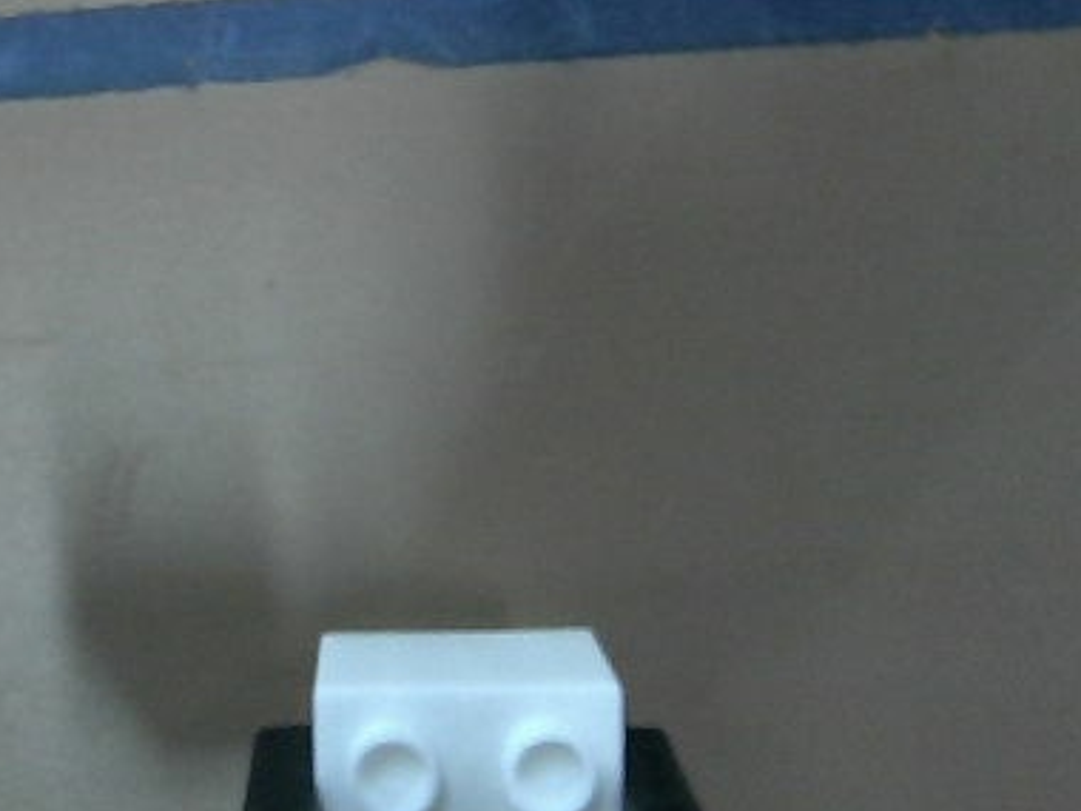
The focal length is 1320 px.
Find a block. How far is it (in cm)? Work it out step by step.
Pixel: (467, 749)
Edges: (322, 806), (621, 806)
Apparent size = 621 − 322 = 299 px
Actual size ≈ 3.0 cm
Depth = focal length × actual size ÷ apparent size = 1320 × 3.0 ÷ 299 = 13.2 cm
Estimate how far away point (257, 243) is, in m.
0.16
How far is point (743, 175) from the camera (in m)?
0.16
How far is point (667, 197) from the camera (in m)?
0.16
